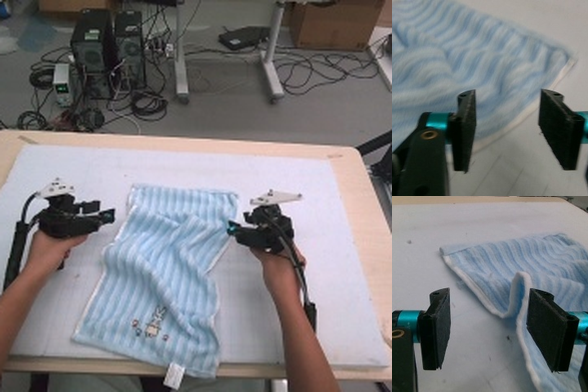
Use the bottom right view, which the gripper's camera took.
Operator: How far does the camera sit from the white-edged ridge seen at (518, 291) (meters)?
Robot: about 0.175 m
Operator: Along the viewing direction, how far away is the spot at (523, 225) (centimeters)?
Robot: about 33.8 cm
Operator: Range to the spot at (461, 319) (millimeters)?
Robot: about 155 mm
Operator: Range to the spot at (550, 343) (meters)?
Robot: about 0.082 m
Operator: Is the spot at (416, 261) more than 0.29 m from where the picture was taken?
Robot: no
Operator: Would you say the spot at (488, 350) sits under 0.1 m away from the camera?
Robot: no
